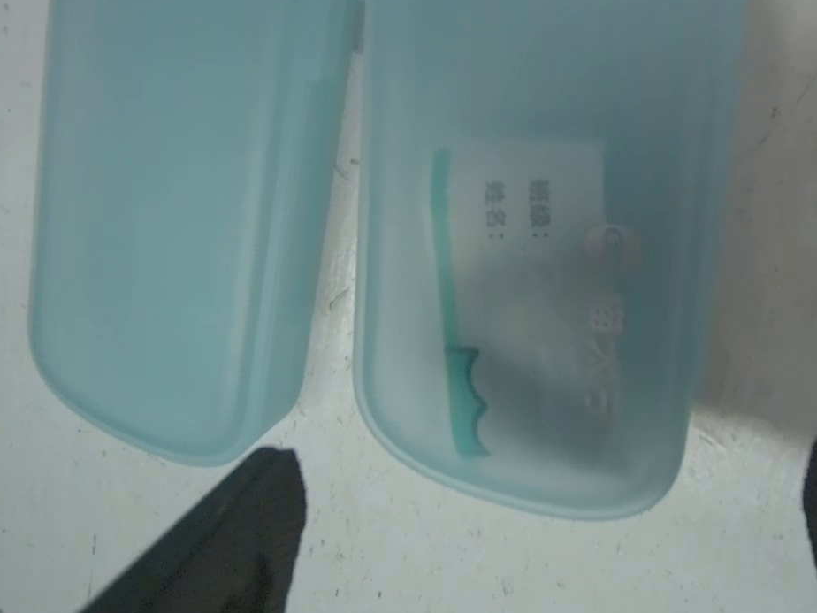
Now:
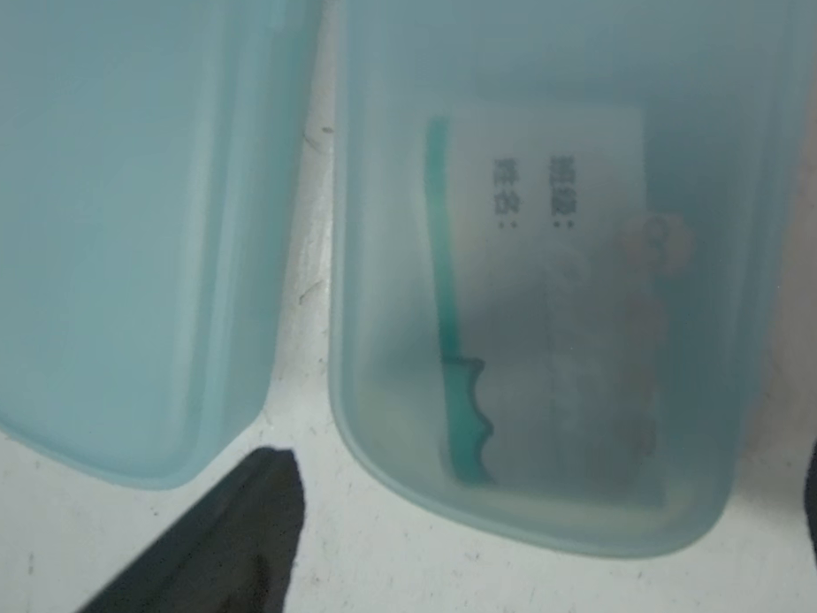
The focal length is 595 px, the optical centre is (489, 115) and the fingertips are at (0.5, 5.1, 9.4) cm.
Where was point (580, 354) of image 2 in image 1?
[555, 343]
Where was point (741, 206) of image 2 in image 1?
[689, 221]
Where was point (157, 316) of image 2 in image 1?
[212, 317]
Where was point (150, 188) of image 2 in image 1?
[209, 209]
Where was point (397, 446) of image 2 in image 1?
[410, 426]
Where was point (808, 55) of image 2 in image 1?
[730, 100]
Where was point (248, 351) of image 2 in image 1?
[288, 345]
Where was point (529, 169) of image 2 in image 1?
[513, 190]
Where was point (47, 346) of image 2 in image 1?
[118, 344]
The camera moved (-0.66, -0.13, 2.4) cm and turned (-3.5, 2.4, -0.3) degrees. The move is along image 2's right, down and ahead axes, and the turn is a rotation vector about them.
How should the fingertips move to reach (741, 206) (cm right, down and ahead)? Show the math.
In image 1: (689, 221)
Lens distortion: small
Corrected for the turn = (689, 221) rotated by (3.5, -2.4, 0.3) degrees = (660, 184)
Parallax in x = 660 - 741 = -81 px
Pixels from centre = 660 - 489 = 171 px
Depth = (focal length * move right - pixels from centre * move ahead) / parallax = (595 * (-0.66) - 171 * 2.4) / (-81) = (-392.7 - 410.4) / (-81) = -803.1 / (-81) = 9.9 cm
Right of the camera = (x - centre x) * depth / focal length = (741 - 489) * 9.9 / 595 = 4.2 cm
Down from the camera = (y - centre y) * depth / focal length = (206 - 115) * 9.9 / 595 = 1.5 cm
Offset = (right, down, depth) - fingertips = (4.2, 1.5, 9.9) - (0.5, 5.1, 9.4) = (3.7, -3.6, 0.5) cm
Between the fingers? no
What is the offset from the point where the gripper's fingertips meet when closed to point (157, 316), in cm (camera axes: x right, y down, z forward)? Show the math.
In image 1: (212, 317)
Lens distortion: small
Corrected for the turn = (212, 317) rotated by (3.5, -2.4, 0.3) degrees = (186, 279)
Parallax in y = 279 - 316 = -37 px
Pixels from centre = 279 - 115 = 164 px
Depth = (focal length * move down - pixels from centre * move ahead) / parallax = (595 * (-0.13) - 164 * 2.4) / (-37) = (-77.35 - 393.6) / (-37) = -470.95 / (-37) = 12.7 cm
Right of the camera ~ -7.1 cm
Down from the camera ~ 4.0 cm
Offset = (right, down, depth) - fingertips = (-7.1, 4.0, 12.7) - (0.5, 5.1, 9.4) = (-7.6, -1.1, 3.3) cm
Between the fingers? no
